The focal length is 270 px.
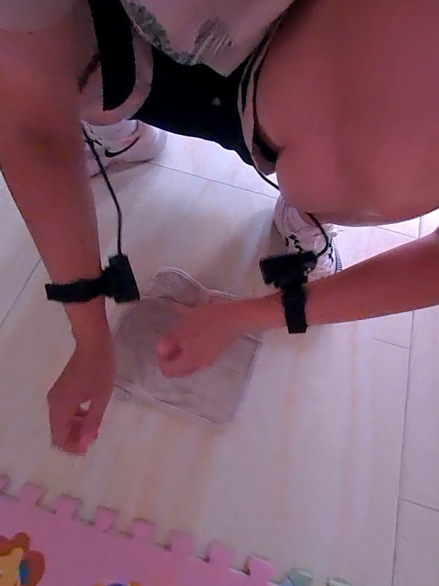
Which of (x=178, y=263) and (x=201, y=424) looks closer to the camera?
(x=201, y=424)

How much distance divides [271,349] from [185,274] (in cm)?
23.7

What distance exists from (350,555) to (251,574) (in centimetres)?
15.9

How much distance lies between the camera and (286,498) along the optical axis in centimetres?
44.6

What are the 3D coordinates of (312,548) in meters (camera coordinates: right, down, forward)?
(0.149, 0.406, 0.423)

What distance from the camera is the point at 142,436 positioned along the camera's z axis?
1.541 feet

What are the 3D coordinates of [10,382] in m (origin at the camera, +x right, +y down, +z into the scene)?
(-0.393, 0.169, 0.500)

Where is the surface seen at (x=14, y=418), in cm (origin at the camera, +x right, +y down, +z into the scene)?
(-36.7, 22.4, 47.6)

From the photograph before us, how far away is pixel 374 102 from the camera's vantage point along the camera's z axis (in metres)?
0.14

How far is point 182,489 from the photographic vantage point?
44.7cm

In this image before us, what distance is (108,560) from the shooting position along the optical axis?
1.354ft

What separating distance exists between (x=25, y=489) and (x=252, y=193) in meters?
0.72

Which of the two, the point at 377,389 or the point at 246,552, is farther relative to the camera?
the point at 377,389

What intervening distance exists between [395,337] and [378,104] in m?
0.55

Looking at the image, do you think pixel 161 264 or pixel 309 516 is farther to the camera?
pixel 161 264

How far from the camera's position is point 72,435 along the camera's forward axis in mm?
331

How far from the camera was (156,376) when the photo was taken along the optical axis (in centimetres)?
50.4

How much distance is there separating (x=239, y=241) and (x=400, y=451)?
20.06 inches

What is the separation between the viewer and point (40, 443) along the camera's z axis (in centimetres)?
46.7

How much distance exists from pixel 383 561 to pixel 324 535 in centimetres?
10.5

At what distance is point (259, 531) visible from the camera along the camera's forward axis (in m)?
0.43
